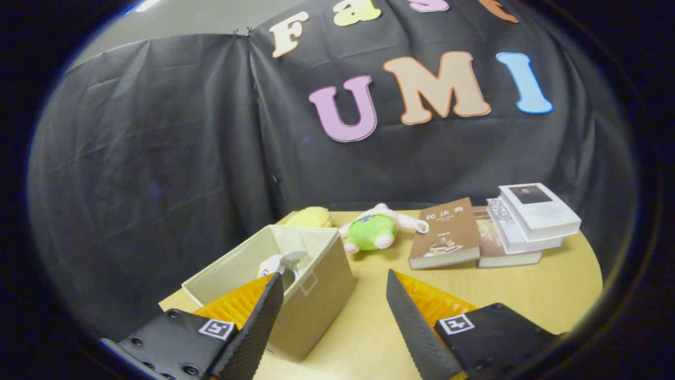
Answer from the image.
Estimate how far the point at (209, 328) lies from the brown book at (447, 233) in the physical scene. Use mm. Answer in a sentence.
Going straight from the brown book at (447, 233) to the point at (209, 328) covers 535 mm.
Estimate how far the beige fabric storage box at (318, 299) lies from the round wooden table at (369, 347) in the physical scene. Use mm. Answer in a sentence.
Going straight from the round wooden table at (369, 347) to the beige fabric storage box at (318, 299) covers 143 mm.
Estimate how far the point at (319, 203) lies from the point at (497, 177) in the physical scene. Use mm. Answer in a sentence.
Going straight from the point at (497, 177) to the point at (319, 203) covers 930 mm.
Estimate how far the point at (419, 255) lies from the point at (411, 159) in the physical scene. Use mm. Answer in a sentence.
Going straight from the point at (411, 159) to the point at (419, 255) covers 559 mm.
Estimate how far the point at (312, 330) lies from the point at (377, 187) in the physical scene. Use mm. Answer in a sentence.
Going straight from the point at (377, 187) to the point at (312, 330) covers 805 mm.
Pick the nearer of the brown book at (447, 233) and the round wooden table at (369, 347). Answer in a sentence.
Between the brown book at (447, 233) and the round wooden table at (369, 347), the one that comes first in depth is the round wooden table.
